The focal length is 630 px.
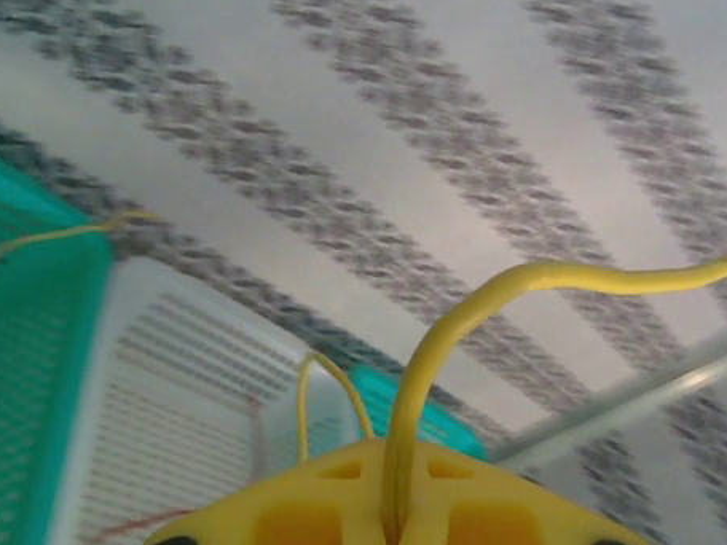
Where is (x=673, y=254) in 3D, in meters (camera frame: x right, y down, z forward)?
(0.338, -0.020, 0.669)

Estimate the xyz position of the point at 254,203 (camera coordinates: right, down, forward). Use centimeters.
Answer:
(-9.3, -6.0, 54.0)

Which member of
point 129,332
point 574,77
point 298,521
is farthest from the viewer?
point 129,332

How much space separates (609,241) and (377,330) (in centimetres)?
26.5

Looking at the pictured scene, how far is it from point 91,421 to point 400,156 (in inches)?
11.96

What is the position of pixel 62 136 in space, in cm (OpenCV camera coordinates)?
(-22.2, -10.1, 46.7)

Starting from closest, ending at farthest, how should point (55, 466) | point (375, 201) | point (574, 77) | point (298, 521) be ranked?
point (298, 521)
point (55, 466)
point (574, 77)
point (375, 201)

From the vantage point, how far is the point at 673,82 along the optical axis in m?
0.505

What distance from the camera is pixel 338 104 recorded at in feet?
1.572

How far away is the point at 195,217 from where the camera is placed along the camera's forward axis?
54.2 centimetres

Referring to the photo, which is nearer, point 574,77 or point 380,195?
point 574,77

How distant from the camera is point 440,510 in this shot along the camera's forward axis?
7.2 cm

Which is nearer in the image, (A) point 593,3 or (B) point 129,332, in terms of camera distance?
(A) point 593,3

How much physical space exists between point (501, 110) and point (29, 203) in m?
0.359

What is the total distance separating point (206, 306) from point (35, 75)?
8.41 inches

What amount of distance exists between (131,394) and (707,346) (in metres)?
0.703

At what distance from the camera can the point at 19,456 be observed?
359 millimetres

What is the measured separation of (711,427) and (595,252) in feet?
1.072

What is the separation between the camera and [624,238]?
639 mm

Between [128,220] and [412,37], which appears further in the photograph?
[128,220]

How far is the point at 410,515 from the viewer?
71 millimetres

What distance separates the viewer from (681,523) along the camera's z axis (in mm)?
764

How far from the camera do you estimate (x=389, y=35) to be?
1.451ft
